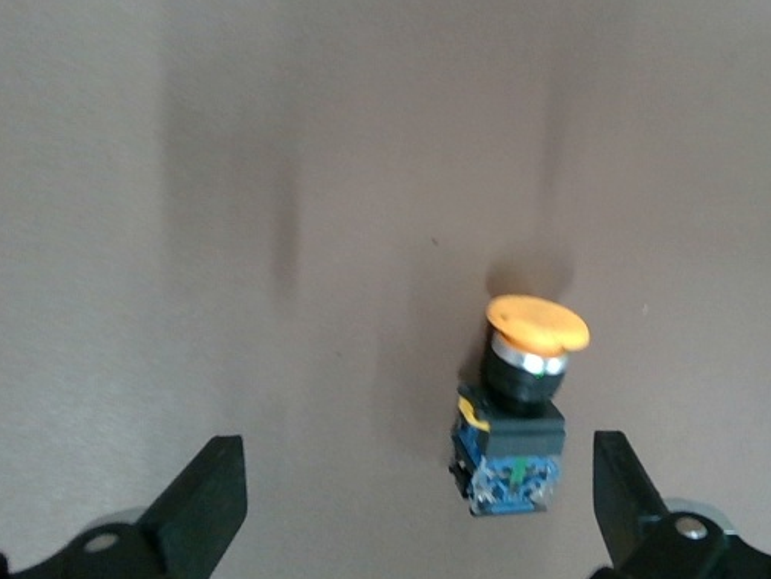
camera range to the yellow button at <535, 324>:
0.216 m
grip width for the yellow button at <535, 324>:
0.038 m
